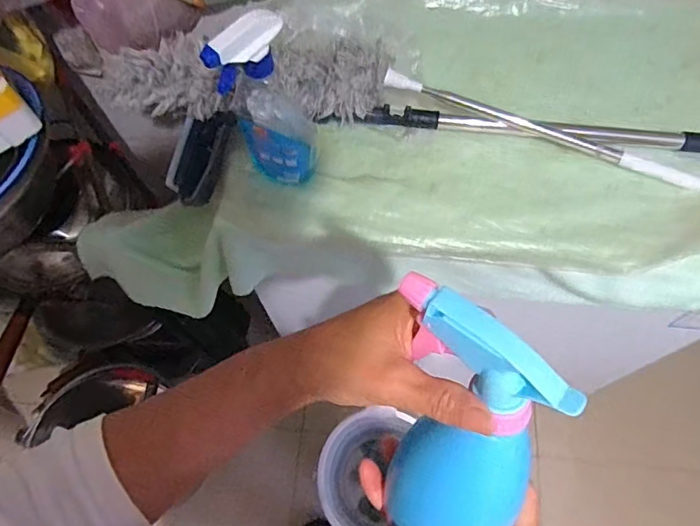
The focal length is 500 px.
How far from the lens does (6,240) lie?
70.4 cm

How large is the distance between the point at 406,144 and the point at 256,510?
0.99 metres

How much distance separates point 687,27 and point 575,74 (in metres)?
0.18

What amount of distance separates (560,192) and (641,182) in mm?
101

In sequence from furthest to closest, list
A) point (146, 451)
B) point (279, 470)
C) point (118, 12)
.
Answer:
point (279, 470) → point (118, 12) → point (146, 451)

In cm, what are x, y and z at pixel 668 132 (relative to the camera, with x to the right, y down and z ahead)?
(41.2, -17.0, 65.0)

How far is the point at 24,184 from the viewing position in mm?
666

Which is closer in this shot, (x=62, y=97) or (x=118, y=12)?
(x=118, y=12)

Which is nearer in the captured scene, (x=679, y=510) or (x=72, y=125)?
(x=72, y=125)

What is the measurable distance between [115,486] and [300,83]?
49.6 centimetres

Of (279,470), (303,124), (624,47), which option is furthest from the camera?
(279,470)

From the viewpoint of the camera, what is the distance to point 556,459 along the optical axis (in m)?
1.26

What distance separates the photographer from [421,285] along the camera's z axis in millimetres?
237

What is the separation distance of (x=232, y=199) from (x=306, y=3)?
31.6 centimetres

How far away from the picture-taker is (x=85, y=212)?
3.019ft

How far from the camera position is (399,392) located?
253mm

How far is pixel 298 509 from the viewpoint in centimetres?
121.3

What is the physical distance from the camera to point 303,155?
602 millimetres

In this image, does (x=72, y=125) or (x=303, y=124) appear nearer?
(x=303, y=124)

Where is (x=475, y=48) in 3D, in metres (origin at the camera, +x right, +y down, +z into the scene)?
(0.185, -0.316, 0.733)

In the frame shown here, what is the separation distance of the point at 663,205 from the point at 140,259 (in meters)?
0.72

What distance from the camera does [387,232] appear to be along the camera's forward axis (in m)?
0.62

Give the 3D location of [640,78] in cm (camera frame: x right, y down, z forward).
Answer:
(40.0, -25.5, 69.1)
